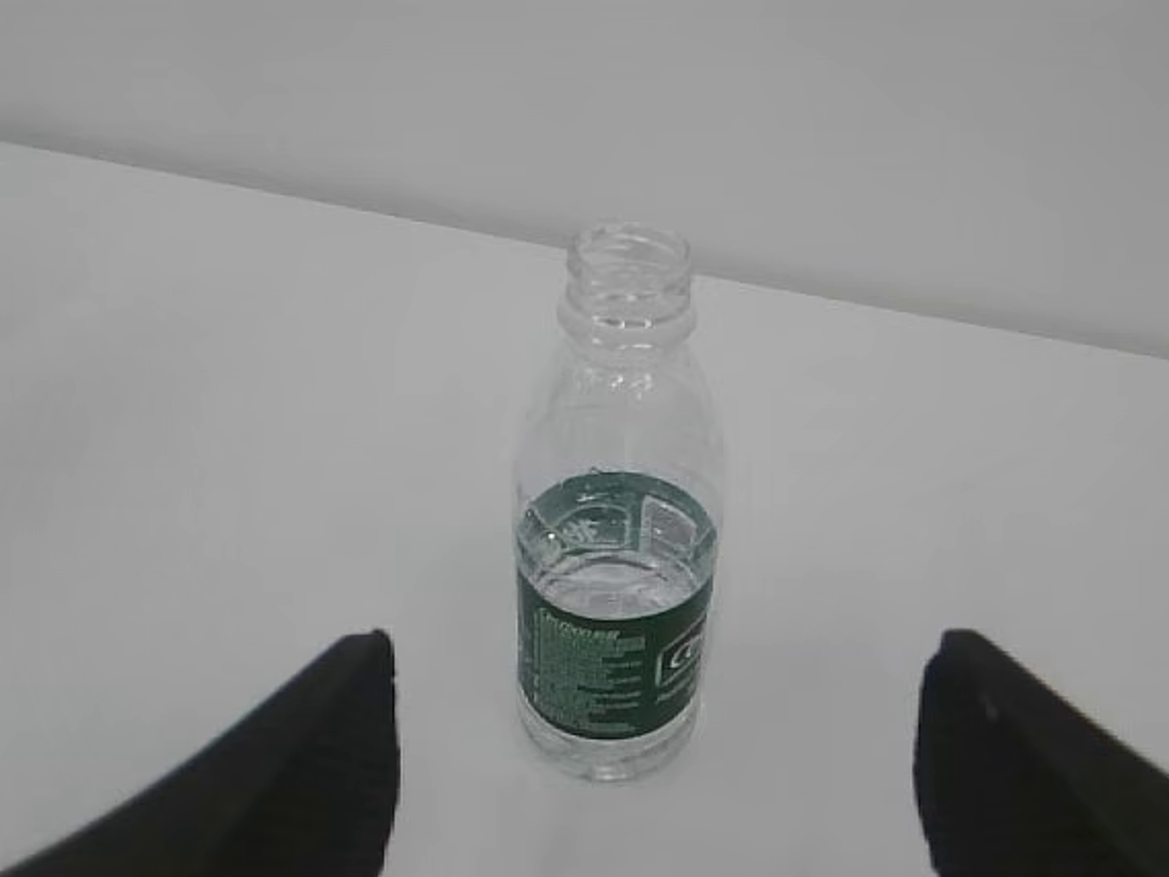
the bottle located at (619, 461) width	57 mm
